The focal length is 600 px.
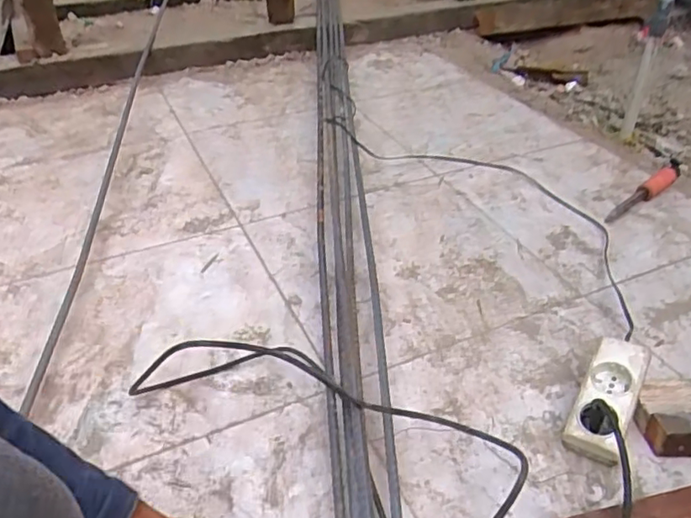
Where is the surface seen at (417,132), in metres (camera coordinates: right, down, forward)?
(0.161, -0.283, 1.339)

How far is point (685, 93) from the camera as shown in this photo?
1679 millimetres

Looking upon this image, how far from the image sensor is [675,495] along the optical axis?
1.879 feet

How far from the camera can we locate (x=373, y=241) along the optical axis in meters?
0.997

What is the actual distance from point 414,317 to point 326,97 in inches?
26.69

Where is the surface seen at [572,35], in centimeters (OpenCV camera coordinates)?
(71.5, -70.4, 188.8)

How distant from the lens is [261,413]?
0.721 m

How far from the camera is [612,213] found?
1.061 meters

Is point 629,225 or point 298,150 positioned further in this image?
point 298,150

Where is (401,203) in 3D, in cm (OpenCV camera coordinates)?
(10.2, -10.2, 109.3)

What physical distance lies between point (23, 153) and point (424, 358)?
1.034m

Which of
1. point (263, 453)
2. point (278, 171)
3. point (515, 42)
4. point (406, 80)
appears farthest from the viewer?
point (515, 42)

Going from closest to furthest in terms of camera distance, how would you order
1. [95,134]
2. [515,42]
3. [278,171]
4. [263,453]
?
[263,453] → [278,171] → [95,134] → [515,42]

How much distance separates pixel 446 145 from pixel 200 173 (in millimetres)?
519

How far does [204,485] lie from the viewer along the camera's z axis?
643 millimetres

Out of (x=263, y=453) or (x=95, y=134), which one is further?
(x=95, y=134)

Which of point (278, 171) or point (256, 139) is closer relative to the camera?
point (278, 171)

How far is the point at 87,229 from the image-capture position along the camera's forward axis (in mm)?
1054

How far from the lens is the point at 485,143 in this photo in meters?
1.295

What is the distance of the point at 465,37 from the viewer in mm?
1884

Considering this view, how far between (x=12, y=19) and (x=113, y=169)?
85.1 cm

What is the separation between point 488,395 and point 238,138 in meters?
0.870

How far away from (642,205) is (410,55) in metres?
0.915
